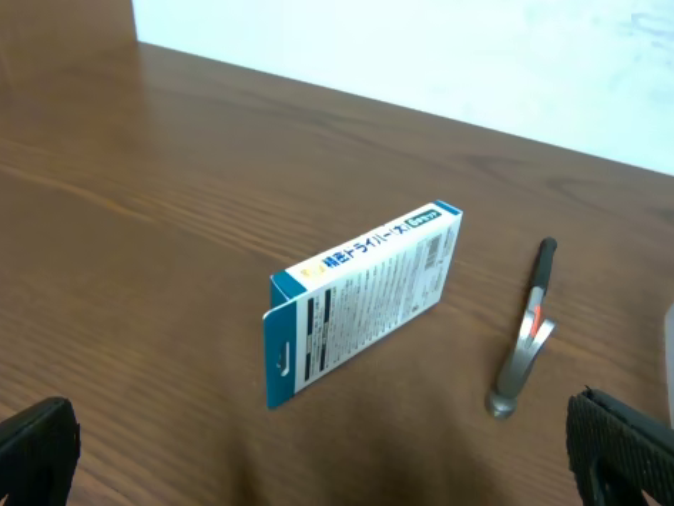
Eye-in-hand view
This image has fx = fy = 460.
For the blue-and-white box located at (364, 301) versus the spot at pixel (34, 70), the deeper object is the spot at pixel (34, 70).
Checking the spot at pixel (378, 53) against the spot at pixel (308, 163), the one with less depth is the spot at pixel (308, 163).
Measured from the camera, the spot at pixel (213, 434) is 24.7 centimetres away.
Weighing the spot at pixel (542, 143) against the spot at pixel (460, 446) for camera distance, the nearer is the spot at pixel (460, 446).
